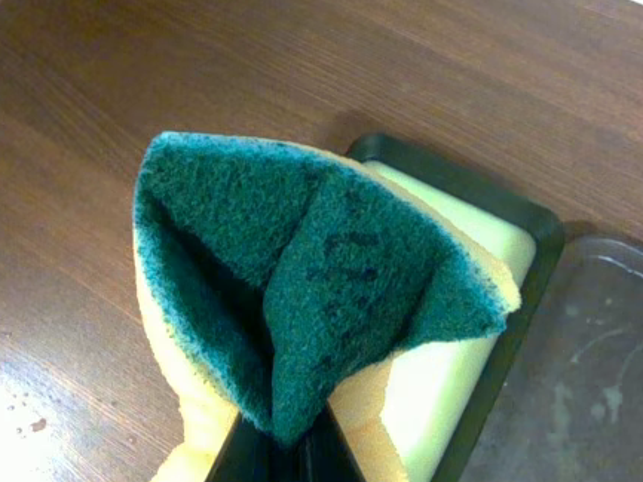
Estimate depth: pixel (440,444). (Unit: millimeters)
380 millimeters
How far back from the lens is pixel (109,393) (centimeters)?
39.6 centimeters
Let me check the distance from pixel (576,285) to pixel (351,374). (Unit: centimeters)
39.3 centimeters
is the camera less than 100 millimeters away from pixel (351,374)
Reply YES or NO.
YES
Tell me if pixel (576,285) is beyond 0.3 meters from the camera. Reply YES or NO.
YES
